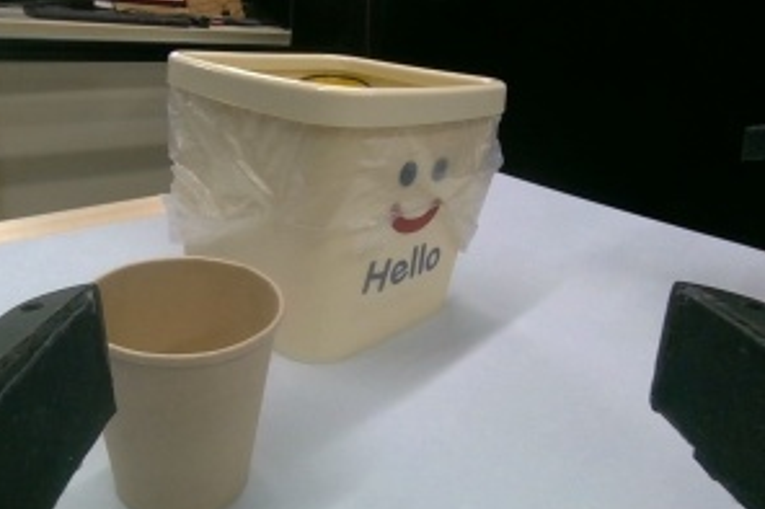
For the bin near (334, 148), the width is 18.9 centimetres.
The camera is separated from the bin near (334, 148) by 25.0 centimetres.
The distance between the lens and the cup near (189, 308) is 23.6 centimetres.
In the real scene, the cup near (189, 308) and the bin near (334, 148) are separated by 9.4 centimetres, point to point.
